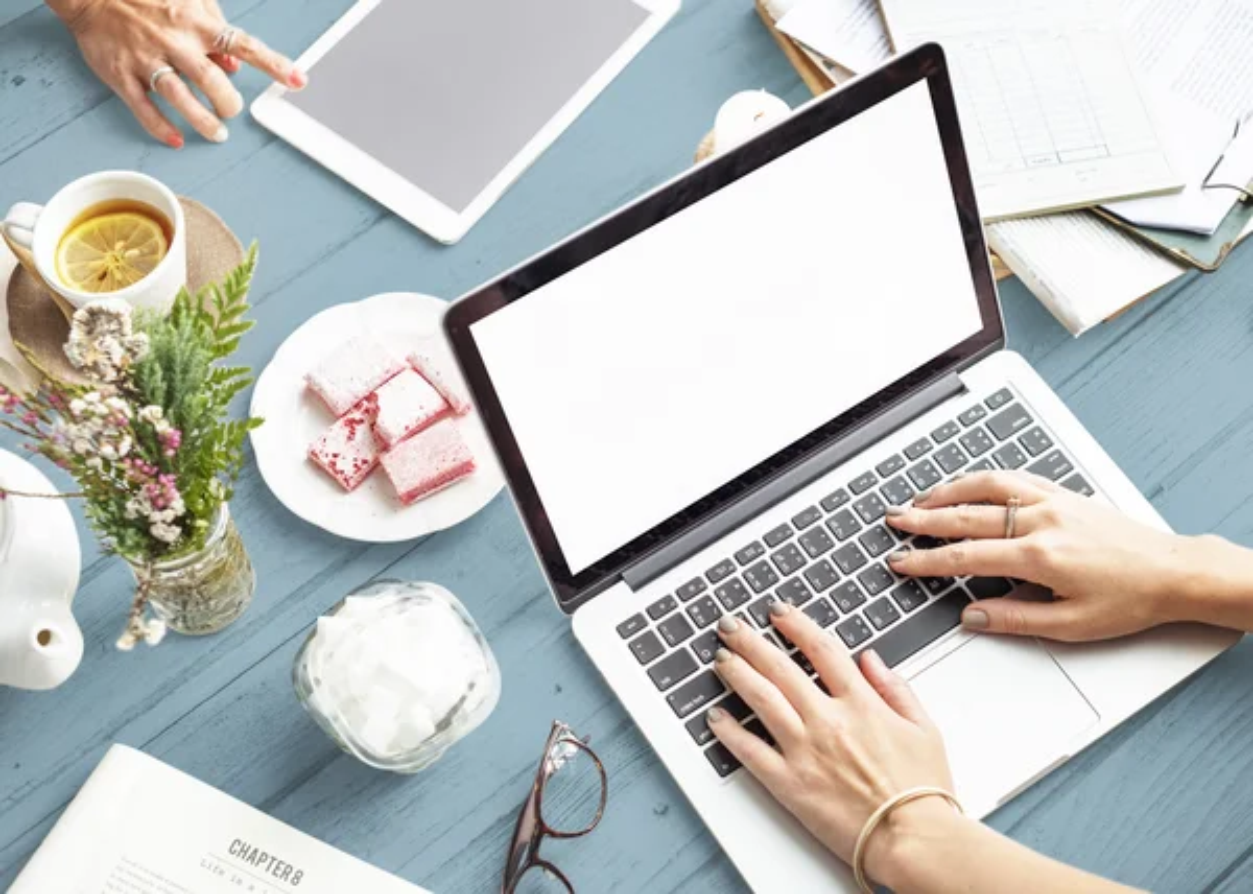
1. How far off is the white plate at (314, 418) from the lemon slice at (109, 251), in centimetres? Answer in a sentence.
Measured point to point, the lemon slice at (109, 251) and the white plate at (314, 418) are 15.3 centimetres apart.
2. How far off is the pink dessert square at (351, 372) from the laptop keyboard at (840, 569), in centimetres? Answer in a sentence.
Measured point to point, the laptop keyboard at (840, 569) and the pink dessert square at (351, 372) are 31.1 centimetres apart.
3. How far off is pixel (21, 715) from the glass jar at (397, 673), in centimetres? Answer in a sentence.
Measured point to point, the glass jar at (397, 673) and pixel (21, 715) are 23.4 centimetres apart.
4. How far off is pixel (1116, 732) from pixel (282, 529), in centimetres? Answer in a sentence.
Measured point to point, pixel (282, 529) and pixel (1116, 732) are 49.6 centimetres apart.
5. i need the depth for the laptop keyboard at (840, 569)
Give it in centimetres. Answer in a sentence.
Relative to the camera, the laptop keyboard at (840, 569) sits at a depth of 114.8 centimetres.
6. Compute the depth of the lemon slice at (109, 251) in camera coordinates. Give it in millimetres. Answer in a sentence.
In this image, the depth of the lemon slice at (109, 251) is roughly 1154 millimetres.
